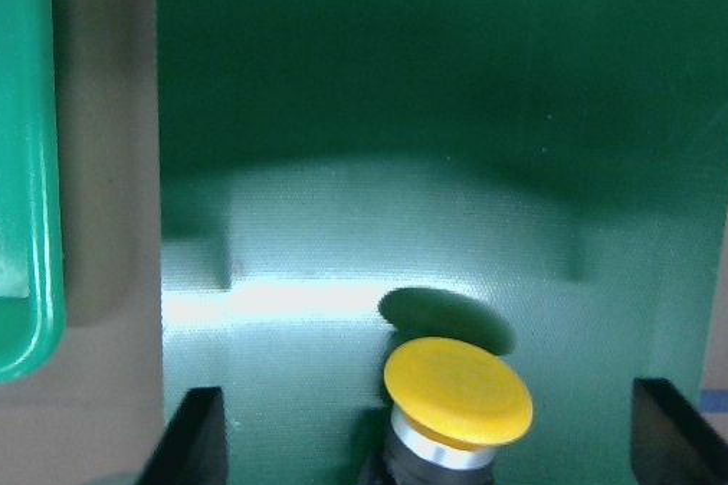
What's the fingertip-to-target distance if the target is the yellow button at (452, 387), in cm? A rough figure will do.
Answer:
1
